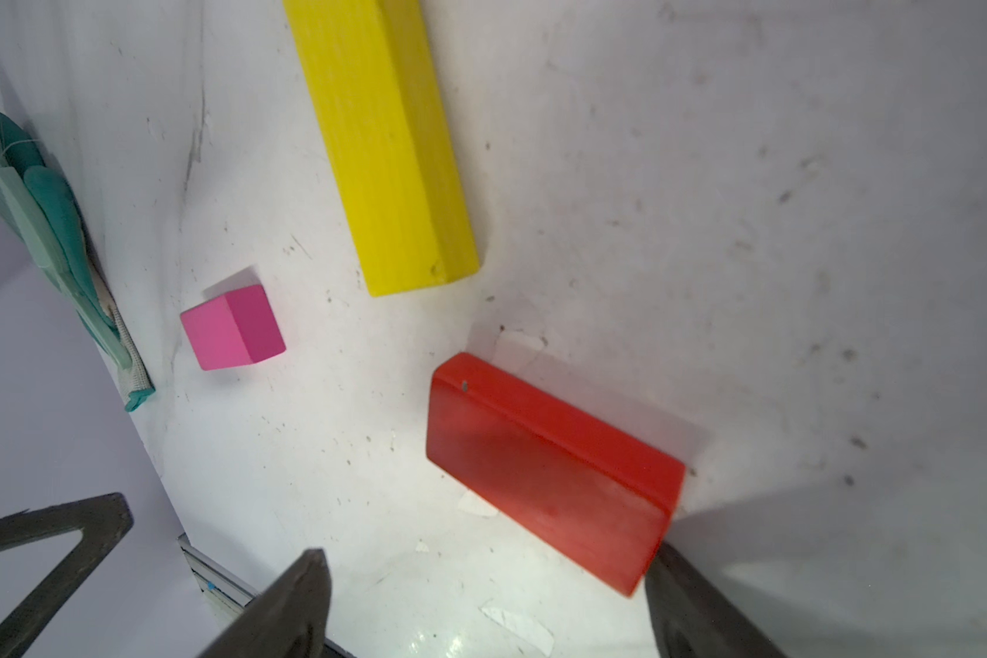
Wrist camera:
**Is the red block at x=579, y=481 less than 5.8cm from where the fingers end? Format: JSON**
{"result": true}

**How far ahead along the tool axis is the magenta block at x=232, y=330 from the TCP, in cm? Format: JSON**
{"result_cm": 8.1}

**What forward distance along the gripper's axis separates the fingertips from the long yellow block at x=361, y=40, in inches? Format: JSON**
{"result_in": 1.4}

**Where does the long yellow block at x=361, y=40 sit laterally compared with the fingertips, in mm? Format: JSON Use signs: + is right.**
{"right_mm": -27}

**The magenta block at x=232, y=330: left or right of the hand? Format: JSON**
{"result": "left"}

